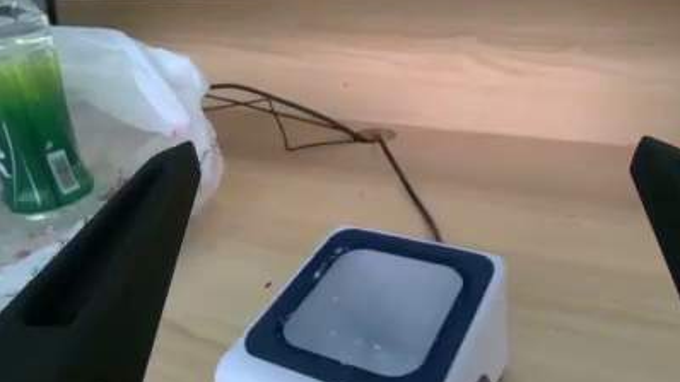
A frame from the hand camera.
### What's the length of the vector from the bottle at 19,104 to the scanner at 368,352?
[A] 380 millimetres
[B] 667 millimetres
[A]

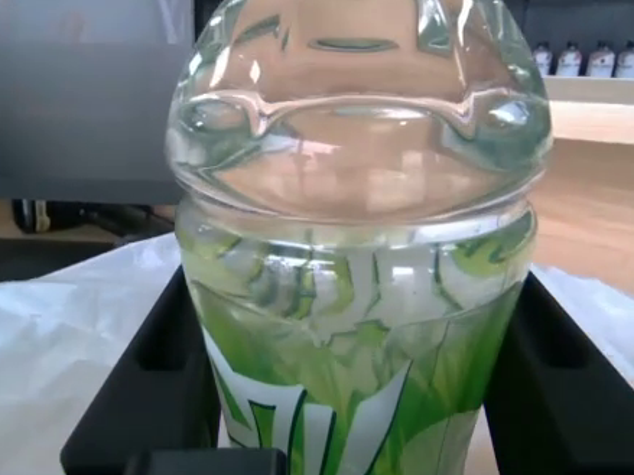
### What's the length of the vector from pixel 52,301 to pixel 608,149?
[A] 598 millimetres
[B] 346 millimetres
[B]

